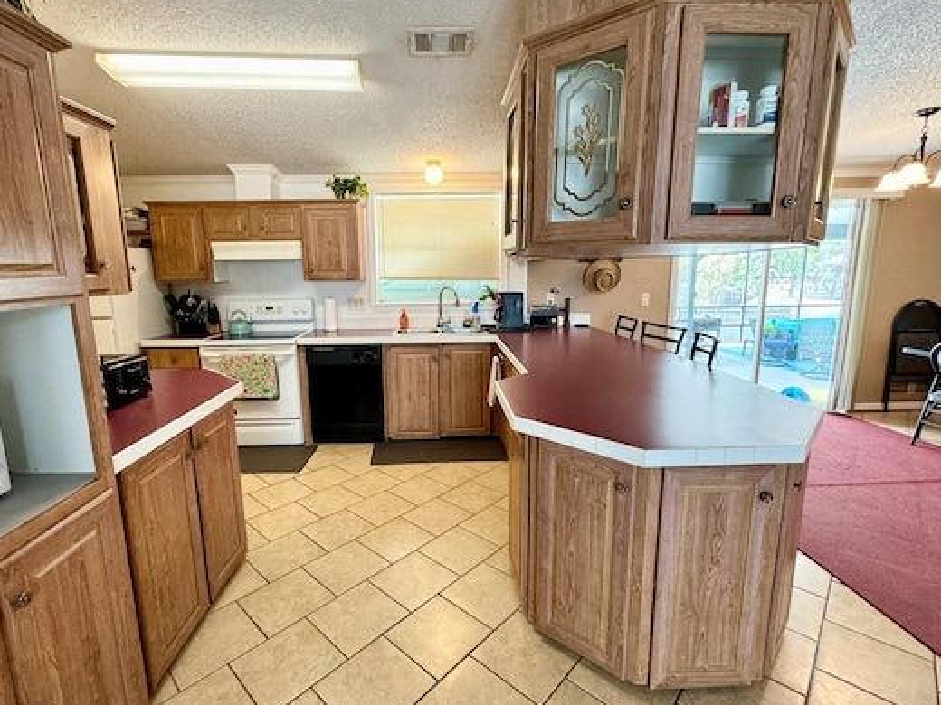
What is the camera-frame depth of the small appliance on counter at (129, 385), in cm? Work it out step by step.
Edge pixels: (118, 356), (118, 408)
Physical size parallel to the image plane ≈ 21.1 cm
Size in pixels = 408 − 356 = 52 px
Focal length ≈ 430 px
Depth = focal length × physical size / size in pixels = 430 × 21.1 / 52 = 174.5 cm
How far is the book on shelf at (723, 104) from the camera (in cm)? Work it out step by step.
Edge pixels: (724, 82), (724, 127)
Physical size parallel to the image plane ≈ 16.0 cm
Size in pixels = 127 − 82 = 45 px
Depth = focal length × physical size / size in pixels = 430 × 16.0 / 45 = 152.9 cm
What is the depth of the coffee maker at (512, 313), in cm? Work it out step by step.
Edge pixels: (510, 291), (510, 330)
Physical size parallel to the image plane ≈ 33.9 cm
Size in pixels = 330 − 291 = 39 px
Depth = focal length × physical size / size in pixels = 430 × 33.9 / 39 = 373.8 cm
